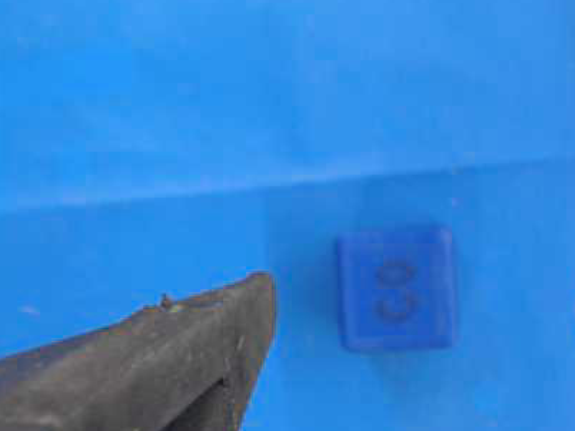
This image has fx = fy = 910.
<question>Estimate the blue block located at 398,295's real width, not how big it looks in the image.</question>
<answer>About 1.5 in across.</answer>
